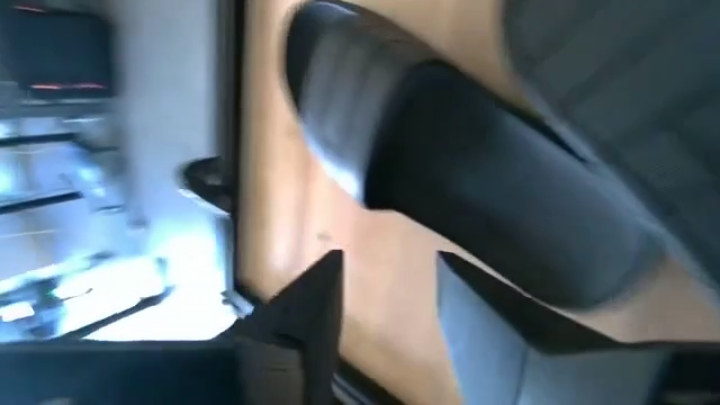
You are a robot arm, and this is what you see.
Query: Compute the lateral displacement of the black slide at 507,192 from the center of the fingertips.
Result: 7.7 centimetres to the right
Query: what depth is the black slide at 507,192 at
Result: 21.9 centimetres
